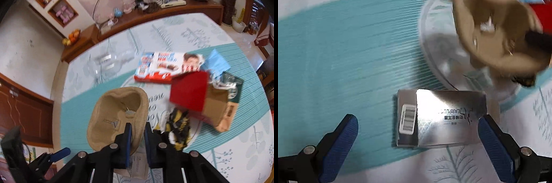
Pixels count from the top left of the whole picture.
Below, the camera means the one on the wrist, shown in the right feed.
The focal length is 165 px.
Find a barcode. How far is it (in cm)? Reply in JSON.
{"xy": [408, 119], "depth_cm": 16.3}
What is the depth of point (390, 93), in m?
0.175
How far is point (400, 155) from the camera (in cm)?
15.8
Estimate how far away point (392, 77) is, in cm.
18.0
